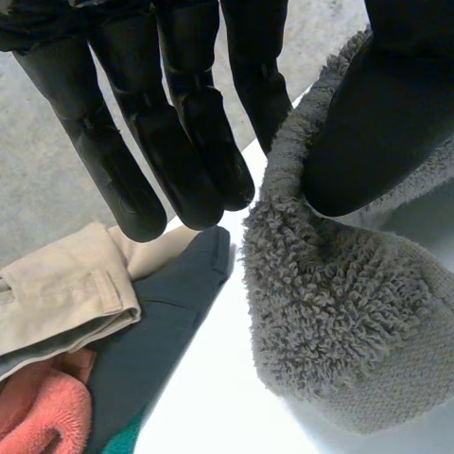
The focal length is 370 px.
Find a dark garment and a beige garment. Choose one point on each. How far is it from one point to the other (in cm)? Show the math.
Dark garment: pixel (138, 357), depth ≈ 29.9 cm
Beige garment: pixel (73, 283), depth ≈ 31.0 cm
Offset in the image plane ≈ 8.2 cm
Depth offset = 31.0 − 29.9 = 1.1 cm
Distance = √(offset in the image plane² + depth offset²) = √(8.2² + 1.1²) = 8.3 cm
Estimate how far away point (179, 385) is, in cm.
28.6
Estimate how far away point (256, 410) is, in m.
0.223
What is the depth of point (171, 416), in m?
0.267
